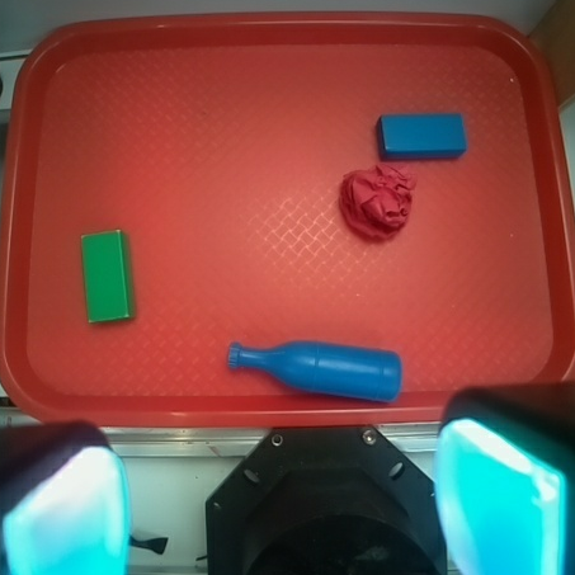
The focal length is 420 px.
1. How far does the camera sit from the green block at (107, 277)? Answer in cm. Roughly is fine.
30 centimetres
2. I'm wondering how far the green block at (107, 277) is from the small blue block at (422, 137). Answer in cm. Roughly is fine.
26 centimetres
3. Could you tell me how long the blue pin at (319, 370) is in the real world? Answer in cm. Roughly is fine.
12 centimetres
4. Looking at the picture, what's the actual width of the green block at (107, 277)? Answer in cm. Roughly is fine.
4 centimetres
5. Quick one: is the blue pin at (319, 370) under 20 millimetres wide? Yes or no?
no
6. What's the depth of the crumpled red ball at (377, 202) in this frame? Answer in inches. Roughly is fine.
12 inches
